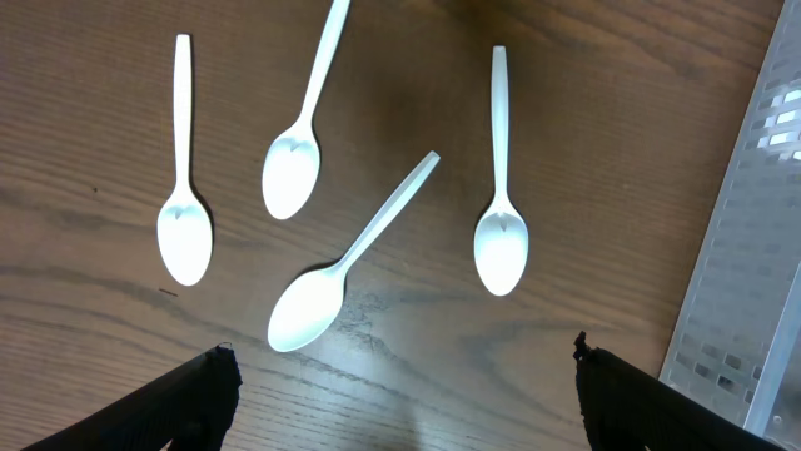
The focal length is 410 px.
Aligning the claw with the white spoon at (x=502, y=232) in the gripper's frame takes 0.069m to the right and 0.055m down.
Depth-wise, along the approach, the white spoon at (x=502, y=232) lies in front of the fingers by 0.179m.
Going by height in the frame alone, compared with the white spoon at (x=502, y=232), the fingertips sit lower.
